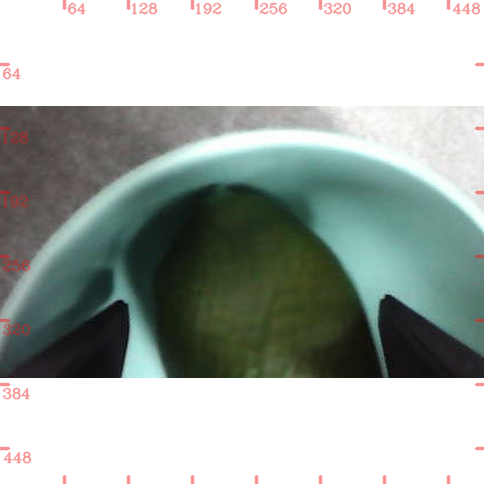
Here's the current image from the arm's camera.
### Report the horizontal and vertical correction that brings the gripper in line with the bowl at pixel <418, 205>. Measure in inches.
Jog 1.5 in to the right and 1.0 in up.

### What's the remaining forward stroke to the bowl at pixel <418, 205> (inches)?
I'd say 0.3 in.

